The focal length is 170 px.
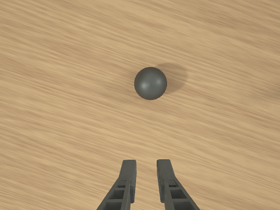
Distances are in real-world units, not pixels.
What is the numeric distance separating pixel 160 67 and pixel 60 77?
135 millimetres

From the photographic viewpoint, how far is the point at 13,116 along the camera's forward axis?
24.8 cm

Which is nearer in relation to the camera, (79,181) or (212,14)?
(212,14)

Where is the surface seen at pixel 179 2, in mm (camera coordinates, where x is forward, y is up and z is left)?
(212, 125, -48)

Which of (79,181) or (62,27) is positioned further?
(79,181)

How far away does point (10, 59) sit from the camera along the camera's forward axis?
0.768ft

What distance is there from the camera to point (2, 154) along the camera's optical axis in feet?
0.853

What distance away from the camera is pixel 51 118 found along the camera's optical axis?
24.6 cm

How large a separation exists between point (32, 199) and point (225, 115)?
12.38 inches

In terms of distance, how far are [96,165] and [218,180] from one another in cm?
17.8

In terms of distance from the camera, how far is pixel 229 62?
222 millimetres

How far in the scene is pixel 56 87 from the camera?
238 mm

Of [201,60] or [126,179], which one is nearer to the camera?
[126,179]

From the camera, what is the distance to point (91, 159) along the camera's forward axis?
25.4 centimetres

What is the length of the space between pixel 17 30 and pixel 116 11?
0.133 metres

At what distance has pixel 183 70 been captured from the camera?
0.226 meters

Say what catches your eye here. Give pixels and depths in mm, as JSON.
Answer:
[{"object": "ball", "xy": [150, 83], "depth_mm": 191}]

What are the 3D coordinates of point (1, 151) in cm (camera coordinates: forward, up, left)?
(25.9, -7.0, 20.6)
